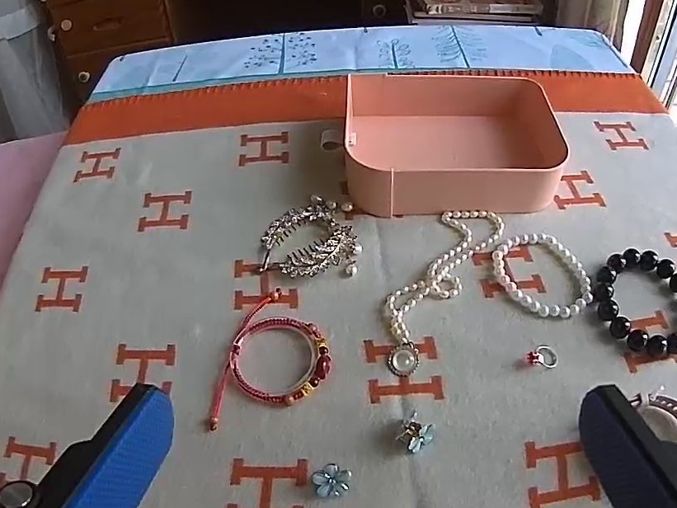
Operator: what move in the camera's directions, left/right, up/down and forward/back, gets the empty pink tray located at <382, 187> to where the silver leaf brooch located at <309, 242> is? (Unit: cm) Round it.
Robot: left 5, down 4, forward 1
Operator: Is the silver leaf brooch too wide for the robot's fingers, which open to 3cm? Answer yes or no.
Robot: yes
